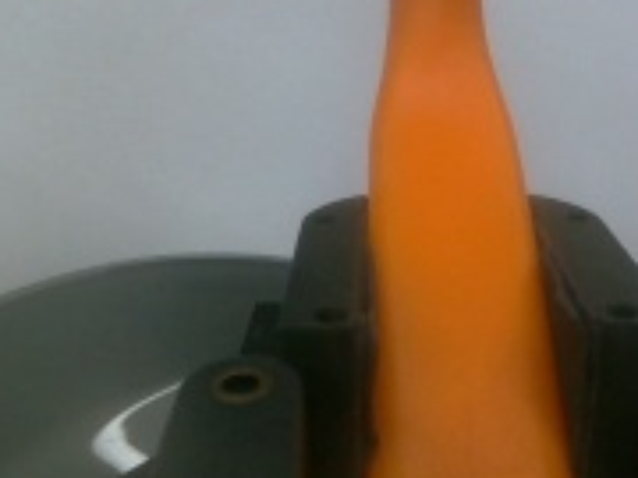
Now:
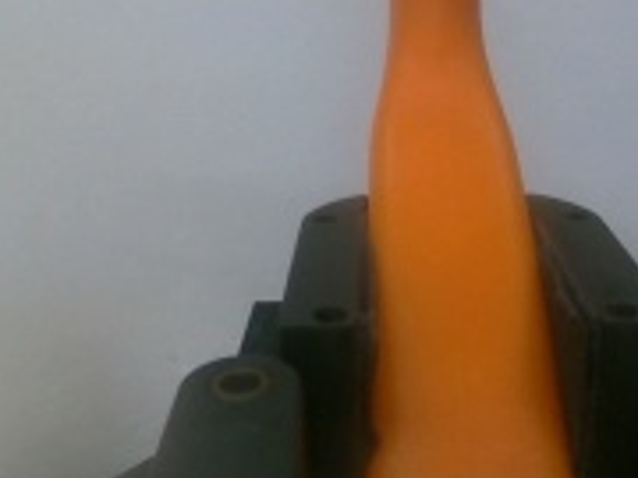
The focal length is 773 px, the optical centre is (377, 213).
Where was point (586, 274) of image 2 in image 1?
on the gripper
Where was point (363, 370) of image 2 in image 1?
on the gripper
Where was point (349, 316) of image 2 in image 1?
on the gripper
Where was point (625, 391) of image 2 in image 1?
on the gripper
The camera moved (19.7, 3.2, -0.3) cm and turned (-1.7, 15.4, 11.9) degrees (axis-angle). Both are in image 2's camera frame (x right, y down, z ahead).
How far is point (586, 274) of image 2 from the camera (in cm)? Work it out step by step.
Match in image 1: it moves with the camera, so can't triangulate
Depth by eye ≈ 8.7 cm
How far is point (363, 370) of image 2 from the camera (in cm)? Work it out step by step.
Match in image 1: it moves with the camera, so can't triangulate
Depth by eye ≈ 8.1 cm
